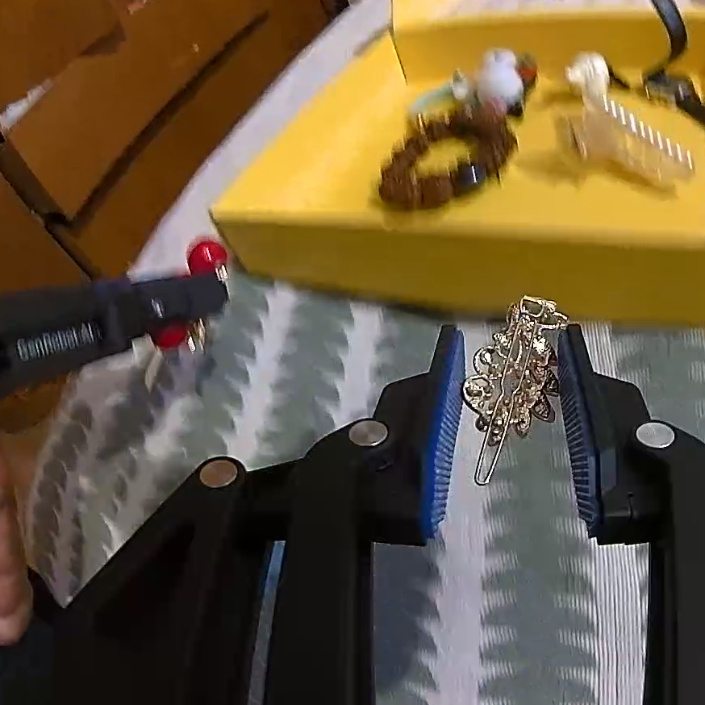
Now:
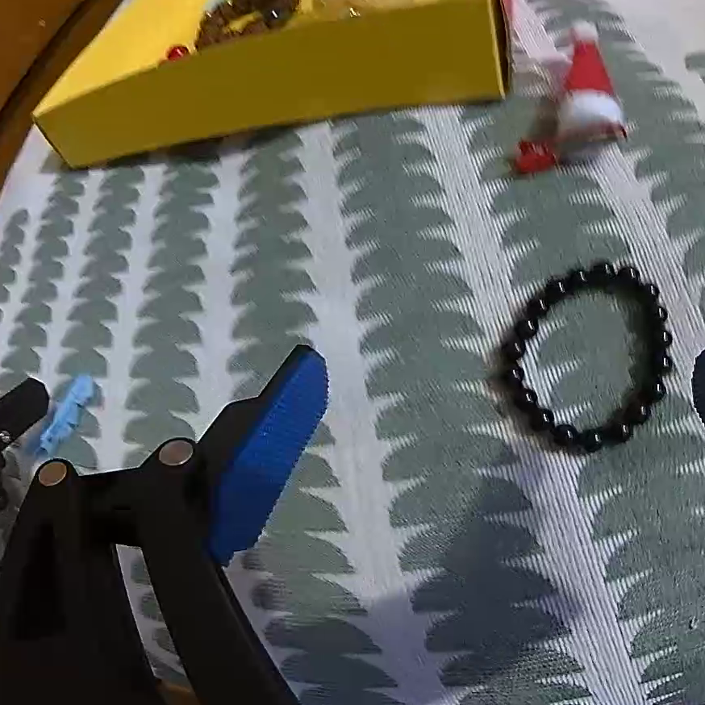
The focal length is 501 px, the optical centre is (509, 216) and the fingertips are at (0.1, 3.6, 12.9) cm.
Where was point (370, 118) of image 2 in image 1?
[660, 338]
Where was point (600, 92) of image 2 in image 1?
out of view
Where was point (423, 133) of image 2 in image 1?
out of view
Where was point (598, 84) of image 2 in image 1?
out of view
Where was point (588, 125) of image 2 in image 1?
out of view
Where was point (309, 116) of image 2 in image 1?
[581, 313]
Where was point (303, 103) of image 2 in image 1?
[578, 302]
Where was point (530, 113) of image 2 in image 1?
out of view
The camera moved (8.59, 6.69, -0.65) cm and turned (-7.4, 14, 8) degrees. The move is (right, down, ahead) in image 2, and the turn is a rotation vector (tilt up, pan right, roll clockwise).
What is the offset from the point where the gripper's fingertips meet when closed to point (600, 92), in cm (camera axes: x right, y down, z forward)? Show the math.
Same point in image 1: out of view, so can't triangulate
Estimated depth ≈ 20.8 cm
Right of the camera ≈ 3.9 cm
Down from the camera ≈ -5.3 cm
From the fingertips = (right, down, depth) − fingertips = (3.9, -5.3, 20.8) − (0.1, 3.6, 12.9) = (3.8, -8.9, 7.9) cm
Between the fingers? no
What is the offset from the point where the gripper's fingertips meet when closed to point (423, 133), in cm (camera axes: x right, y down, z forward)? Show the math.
Same point in image 1: out of view, so can't triangulate
Estimated depth ≈ 22.7 cm
Right of the camera = (x − centre x) × depth / focal length = (423 − 509) × 22.7 / 501 = -3.9 cm
Down from the camera = (y − centre y) × depth / focal length = (133 − 216) × 22.7 / 501 = -3.8 cm
From the fingertips = (right, down, depth) − fingertips = (-3.9, -3.8, 22.7) − (0.1, 3.6, 12.9) = (-4.0, -7.4, 9.8) cm
Between the fingers? no
